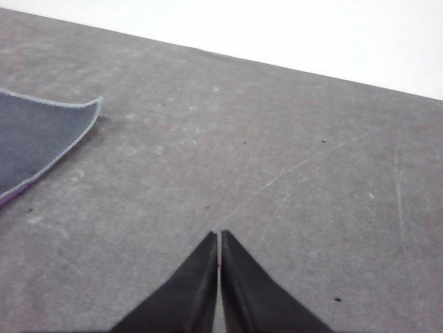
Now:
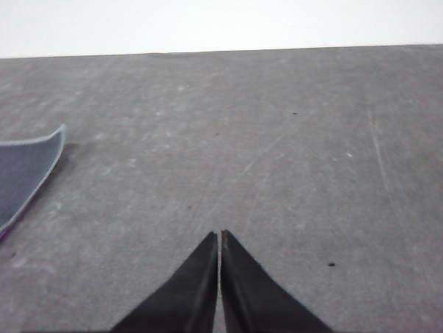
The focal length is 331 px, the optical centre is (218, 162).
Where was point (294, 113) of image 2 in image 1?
[323, 141]
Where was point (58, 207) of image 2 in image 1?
[81, 175]
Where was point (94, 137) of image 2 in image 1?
[126, 116]
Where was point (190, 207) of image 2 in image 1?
[208, 207]
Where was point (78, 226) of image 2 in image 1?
[97, 199]
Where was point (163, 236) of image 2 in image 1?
[177, 229]
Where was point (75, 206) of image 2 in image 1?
[97, 179]
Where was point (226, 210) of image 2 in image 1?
[242, 219]
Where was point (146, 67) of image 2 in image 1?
[186, 60]
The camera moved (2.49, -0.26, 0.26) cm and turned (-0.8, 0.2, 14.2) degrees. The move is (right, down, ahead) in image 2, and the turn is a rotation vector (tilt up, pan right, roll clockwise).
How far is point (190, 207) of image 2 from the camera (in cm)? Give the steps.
In image 1: (208, 207)
Lens distortion: small
Corrected for the turn = (208, 207) rotated by (0.8, -0.2, -14.2) degrees = (218, 204)
Disparity in x = 218 - 190 = 28 px
Pixels from centre = 218 - 218 = 0 px
Depth = (focal length · move right - pixels from centre · move ahead) / disparity = (331 · 2.49 - 0 · 0.26) / 28 = (824.19 - 0) / 28 = 824.19 / 28 = 29.4 cm
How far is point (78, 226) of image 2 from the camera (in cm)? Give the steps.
In image 1: (97, 199)
Lens distortion: small
Corrected for the turn = (97, 199) rotated by (0.8, -0.2, -14.2) degrees = (108, 223)
Disparity in x = 108 - 78 = 30 px
Pixels from centre = 108 - 218 = -110 px
Depth = (focal length · move right - pixels from centre · move ahead) / disparity = (331 · 2.49 - (-110) · 0.26) / 30 = (824.19 - (-28.6)) / 30 = 852.79 / 30 = 28.4 cm
